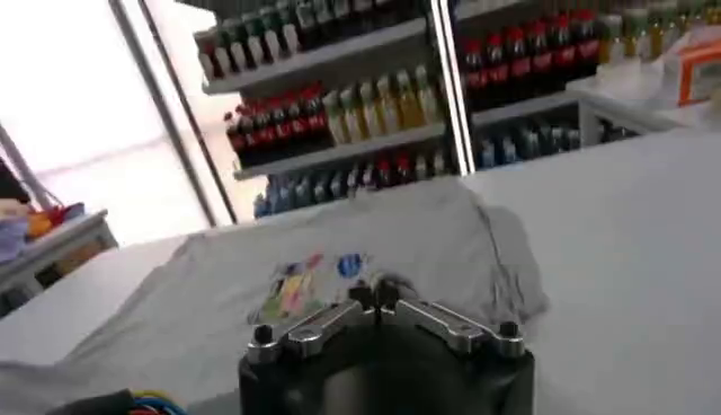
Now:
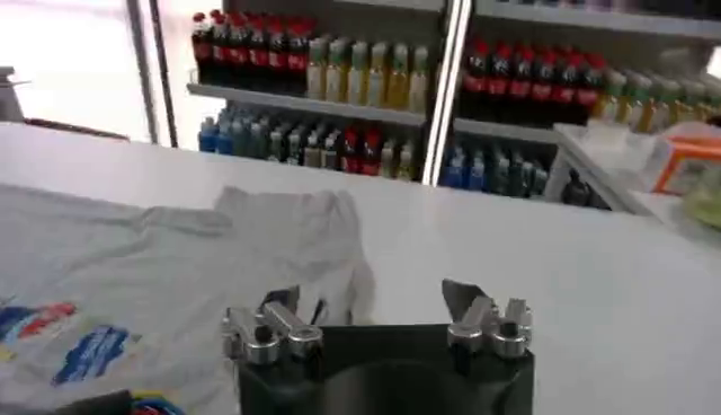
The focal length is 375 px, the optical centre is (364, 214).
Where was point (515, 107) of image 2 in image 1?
[523, 84]
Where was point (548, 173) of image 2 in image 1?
[578, 130]
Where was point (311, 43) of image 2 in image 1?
[324, 100]
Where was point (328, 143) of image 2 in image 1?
[366, 179]
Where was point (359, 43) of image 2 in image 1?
[364, 84]
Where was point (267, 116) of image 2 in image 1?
[306, 176]
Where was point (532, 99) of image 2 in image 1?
[536, 71]
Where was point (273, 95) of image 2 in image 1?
[306, 155]
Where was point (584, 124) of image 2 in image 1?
[594, 73]
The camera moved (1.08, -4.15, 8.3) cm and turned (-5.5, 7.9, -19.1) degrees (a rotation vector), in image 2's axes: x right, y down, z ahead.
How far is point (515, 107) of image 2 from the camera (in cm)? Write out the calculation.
Match in image 1: (523, 84)
Lens distortion: small
With the camera's turn undone = (523, 84) rotated by (5.5, -7.9, 19.1) degrees = (508, 102)
Parallax in x = 508 − 515 = -7 px, too small to triangulate
Estimated depth ≈ 125.9 cm
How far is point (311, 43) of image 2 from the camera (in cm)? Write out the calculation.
Match in image 1: (324, 100)
Lens distortion: small
With the camera's turn undone = (324, 100) rotated by (5.5, -7.9, 19.1) degrees = (317, 41)
Parallax in x = 317 − 311 = 6 px, too small to triangulate
Estimated depth ≈ 126.5 cm
